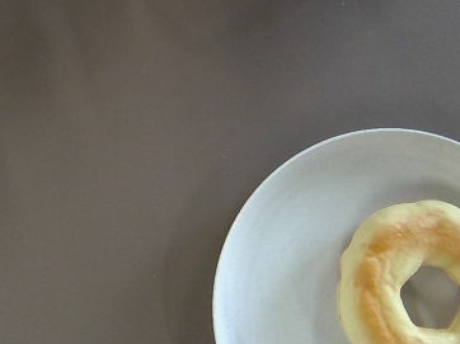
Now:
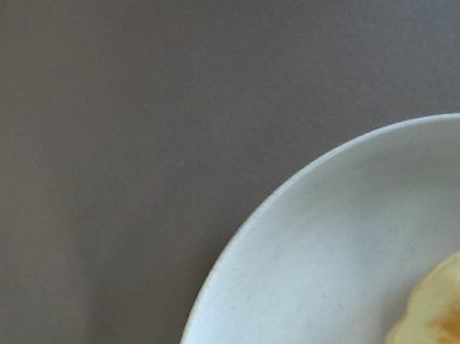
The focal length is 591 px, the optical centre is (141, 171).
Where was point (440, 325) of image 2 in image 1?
[366, 246]
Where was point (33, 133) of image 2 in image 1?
[138, 139]
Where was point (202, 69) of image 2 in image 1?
[236, 101]
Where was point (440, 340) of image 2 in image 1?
[366, 254]
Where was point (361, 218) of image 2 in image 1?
[329, 190]
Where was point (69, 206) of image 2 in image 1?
[158, 180]
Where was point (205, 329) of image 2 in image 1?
[235, 248]
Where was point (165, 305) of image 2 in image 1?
[213, 237]
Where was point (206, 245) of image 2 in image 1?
[237, 204]
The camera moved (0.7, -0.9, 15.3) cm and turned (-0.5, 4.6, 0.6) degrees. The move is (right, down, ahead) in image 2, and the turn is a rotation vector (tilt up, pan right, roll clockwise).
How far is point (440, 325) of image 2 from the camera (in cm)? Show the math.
Same point in image 1: (366, 246)
Lens distortion: small
With the camera's turn undone = (366, 246) rotated by (0.5, -4.6, -0.6) degrees = (314, 237)
Parallax in x = 314 - 440 = -126 px
Pixels from centre = 314 - 141 = 173 px
Depth = (focal length * move right - pixels from centre * move ahead) / parallax = (591 * 0.7 - 173 * 15.3) / (-126) = (413.7 - 2646.9) / (-126) = -2233.2 / (-126) = 17.7 cm
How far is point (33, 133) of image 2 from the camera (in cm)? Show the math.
Same point in image 1: (138, 139)
Lens distortion: small
With the camera's turn undone = (138, 139) rotated by (0.5, -4.6, -0.6) degrees = (90, 134)
Parallax in x = 90 - 33 = 57 px
Pixels from centre = 90 - 141 = -51 px
Depth = (focal length * move right - pixels from centre * move ahead) / parallax = (591 * 0.7 - (-51) * 15.3) / 57 = (413.7 - (-780.3)) / 57 = 1194 / 57 = 20.9 cm
